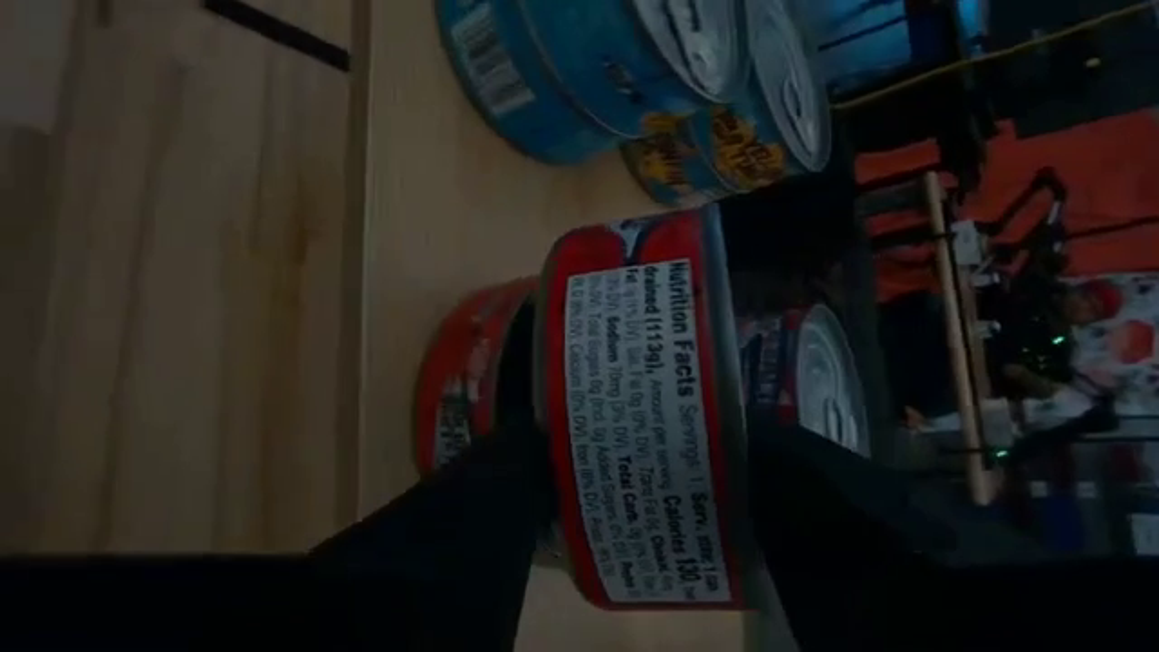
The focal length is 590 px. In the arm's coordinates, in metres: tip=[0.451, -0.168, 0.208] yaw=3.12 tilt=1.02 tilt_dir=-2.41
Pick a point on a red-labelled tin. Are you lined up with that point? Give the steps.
Red-labelled tin: at (638, 364)
Spot straight below the gripper: (417, 444)
Gap right in the picture: about -0.019 m, after correcting for the viewing angle (in raw pixels, the point is right of the landing spot)
Gap up in the picture: about 0.008 m
Picture right, in the arm's axes = (cos(yaw), sin(yaw)) = (cos(3.12), sin(3.12)) = (-1.000, 0.022)
Picture up, in the arm's axes = (-sin(yaw), cos(yaw)) = (-0.022, -1.000)
Move = gap right * picture right + gap up * picture up = -0.019 * (-1.000, 0.022) + 0.008 * (-0.022, -1.000) = (0.019, -0.008) m
Goal = tip + move = (0.451, -0.168) + (0.019, -0.008) = (0.470, -0.176) m
Length of the move = sqrt(0.019^2 + (-0.008)^2) = 0.021 m
Lined up (within 0.02 m)? 0.021 >= 0.02, so no
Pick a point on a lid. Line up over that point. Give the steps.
Lid: at (790, 82)
Spot straight below the gripper: (417, 444)
Gap right in the picture: about 0.122 m
Gap up in the picture: about 0.152 m
Picture right, in the arm's axes = (cos(yaw), sin(yaw)) = (cos(3.12), sin(3.12)) = (-1.000, 0.022)
Picture up, in the arm's axes = (-sin(yaw), cos(yaw)) = (-0.022, -1.000)
Move = gap right * picture right + gap up * picture up = 0.122 * (-1.000, 0.022) + 0.152 * (-0.022, -1.000) = (-0.125, -0.149) m
Goal = tip + move = (0.451, -0.168) + (-0.125, -0.149) = (0.326, -0.317) m
Length of the move = sqrt((-0.125)^2 + (-0.149)^2) = 0.194 m
Lined up before the move (within 0.02 m)? 0.194 >= 0.02, so no
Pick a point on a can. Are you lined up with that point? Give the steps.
Can: at (573, 66)
Spot straight below the gripper: (417, 444)
Gap right in the picture: about 0.013 m
Gap up in the picture: about 0.103 m
Picture right, in the arm's axes = (cos(yaw), sin(yaw)) = (cos(3.12), sin(3.12)) = (-1.000, 0.022)
Picture up, in the arm's axes = (-sin(yaw), cos(yaw)) = (-0.022, -1.000)
Move = gap right * picture right + gap up * picture up = 0.013 * (-1.000, 0.022) + 0.103 * (-0.022, -1.000) = (-0.015, -0.103) m
Goal = tip + move = (0.451, -0.168) + (-0.015, -0.103) = (0.436, -0.271) m
Length of the move = sqrt((-0.015)^2 + (-0.103)^2) = 0.104 m
Lined up (within 0.02 m)? 0.104 >= 0.02, so no
